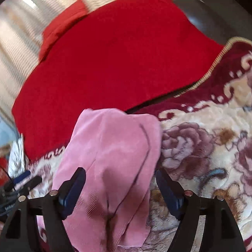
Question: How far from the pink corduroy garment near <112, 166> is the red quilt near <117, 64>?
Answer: 35.0 cm

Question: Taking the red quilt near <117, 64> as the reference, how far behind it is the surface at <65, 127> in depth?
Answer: 13.8 cm

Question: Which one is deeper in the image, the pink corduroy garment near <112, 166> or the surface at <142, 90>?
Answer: the surface at <142, 90>

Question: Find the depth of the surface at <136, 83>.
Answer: 36.5 cm

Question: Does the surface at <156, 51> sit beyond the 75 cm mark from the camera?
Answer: no

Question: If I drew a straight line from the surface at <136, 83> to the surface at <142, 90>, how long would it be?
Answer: 3.1 cm

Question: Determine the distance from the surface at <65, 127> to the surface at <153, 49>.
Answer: 49.4 cm

